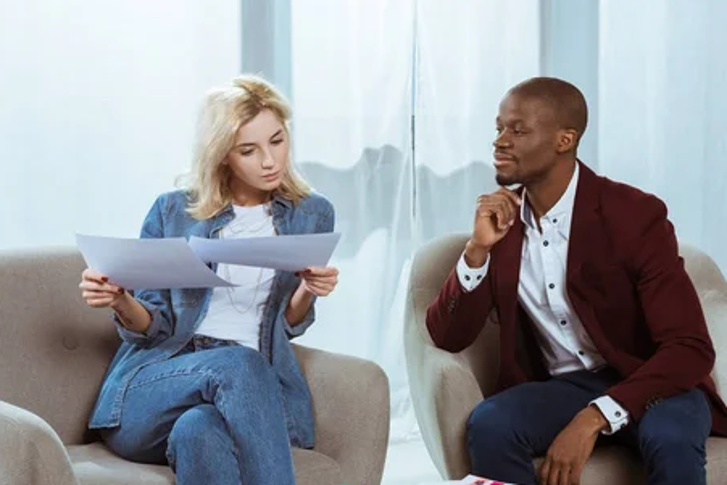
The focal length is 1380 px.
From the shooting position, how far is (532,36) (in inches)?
166

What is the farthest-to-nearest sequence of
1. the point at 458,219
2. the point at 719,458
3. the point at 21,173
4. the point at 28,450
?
the point at 458,219 → the point at 21,173 → the point at 719,458 → the point at 28,450

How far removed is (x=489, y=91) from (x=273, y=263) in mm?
1932

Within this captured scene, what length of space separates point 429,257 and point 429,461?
1.14 metres

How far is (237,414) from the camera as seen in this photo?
2.30 meters

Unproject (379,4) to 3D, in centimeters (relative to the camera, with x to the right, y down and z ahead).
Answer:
(5, -69, 400)

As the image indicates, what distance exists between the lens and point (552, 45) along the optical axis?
4295 mm

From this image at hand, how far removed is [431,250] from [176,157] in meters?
1.03

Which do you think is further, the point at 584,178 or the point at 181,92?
the point at 181,92

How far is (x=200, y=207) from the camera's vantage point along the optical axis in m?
2.63

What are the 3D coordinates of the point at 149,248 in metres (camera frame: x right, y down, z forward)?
(-0.35, 0.01, 2.26)

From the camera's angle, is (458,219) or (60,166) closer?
(60,166)

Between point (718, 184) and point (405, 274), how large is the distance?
3.78 ft

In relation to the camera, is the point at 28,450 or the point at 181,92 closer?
the point at 28,450

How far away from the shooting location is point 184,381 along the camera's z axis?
2.41 metres

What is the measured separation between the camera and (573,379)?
8.65ft

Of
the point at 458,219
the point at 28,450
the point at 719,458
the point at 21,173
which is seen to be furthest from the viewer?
the point at 458,219

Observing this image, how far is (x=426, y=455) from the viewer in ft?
13.1

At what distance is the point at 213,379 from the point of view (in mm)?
2364

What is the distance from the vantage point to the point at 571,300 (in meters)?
2.62

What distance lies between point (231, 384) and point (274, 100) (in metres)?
0.58

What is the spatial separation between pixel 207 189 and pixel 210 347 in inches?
12.0

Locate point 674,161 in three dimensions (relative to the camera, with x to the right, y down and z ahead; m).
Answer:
(1.01, -0.26, 4.48)
